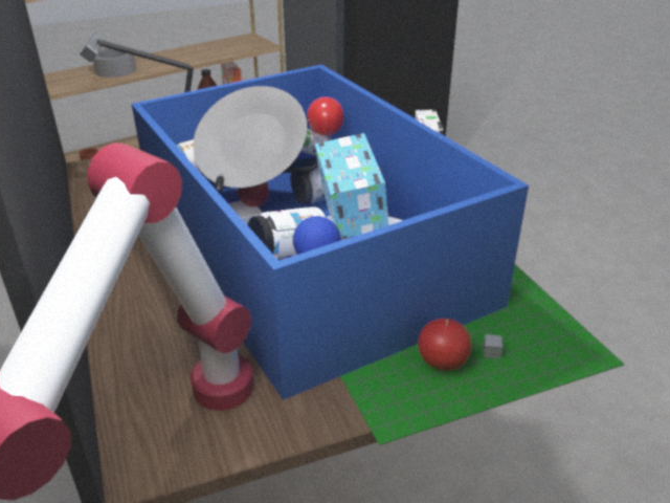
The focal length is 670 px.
[request] At what distance from the camera does the plate at (249, 136) appear? In centimetres, please.
[reply] about 120.6 centimetres
[request] At what distance from the camera does the ball at (314, 234) appear? In centimetres, please.
[reply] about 88.8 centimetres
[request] At what distance from the camera does the box at (352, 186) appear? In centimetres, please.
[reply] about 97.0 centimetres
[request] At what distance from the camera does the cube at (492, 346) appear? In centimetres, please.
[reply] about 96.8 centimetres
[request] At what distance from the camera does the surface at (200, 218) appear? In centimetres, please.
[reply] about 101.9 centimetres
